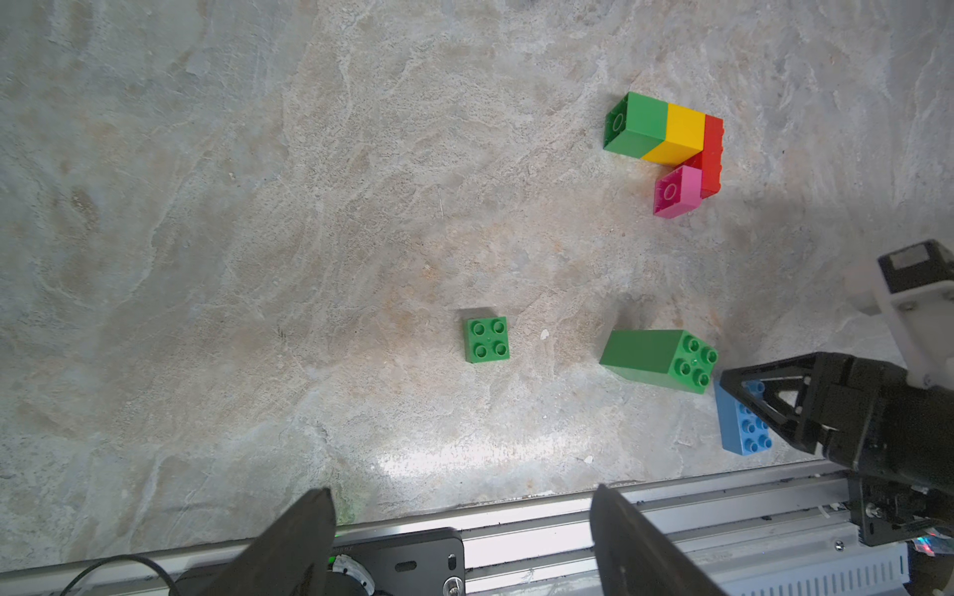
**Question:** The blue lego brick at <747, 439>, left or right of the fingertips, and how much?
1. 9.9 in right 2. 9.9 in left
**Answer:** 1

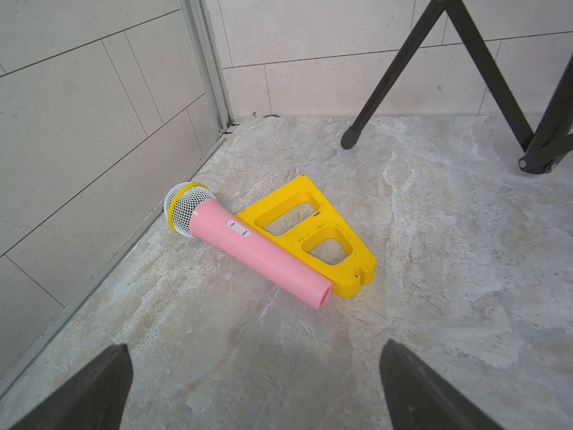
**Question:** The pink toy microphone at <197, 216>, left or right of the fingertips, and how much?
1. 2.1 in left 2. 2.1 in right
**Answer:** 1

